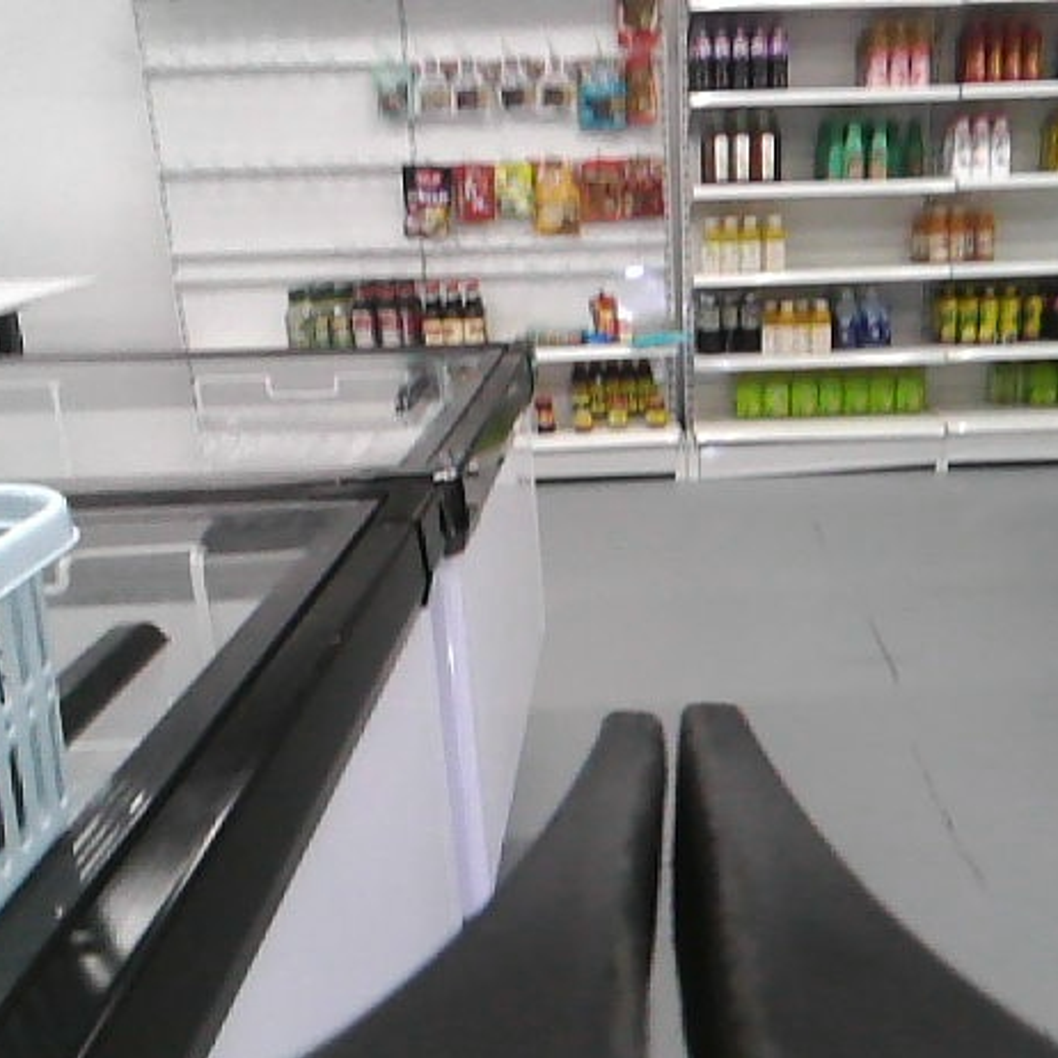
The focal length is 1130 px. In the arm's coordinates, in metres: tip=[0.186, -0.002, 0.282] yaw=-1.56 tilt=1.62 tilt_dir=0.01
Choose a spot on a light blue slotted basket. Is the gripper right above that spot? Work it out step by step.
Light blue slotted basket: at (10, 690)
Going straight down, the gripper lands: below the image
Offset right in the image ≈ -0.247 m
Offset up in the image ≈ 0.293 m
Image right, in the arm's axes = (cos(yaw), sin(yaw)) = (cos(-1.56), sin(-1.56)) = (0.011, -1.000)
Image up, in the arm's axes = (-sin(yaw), cos(yaw)) = (1.000, 0.011)
Move = offset right × image right + offset up × image up = -0.247 × (0.011, -1.000) + 0.293 × (1.000, 0.011) = (0.290, 0.250) m
Goal = tip + move = (0.186, -0.002) + (0.290, 0.250) = (0.476, 0.248) m
Length of the move = √(0.290² + 0.250²) = 0.383 m
Lined up (within 0.02 m)? 0.383 ≥ 0.02, so no
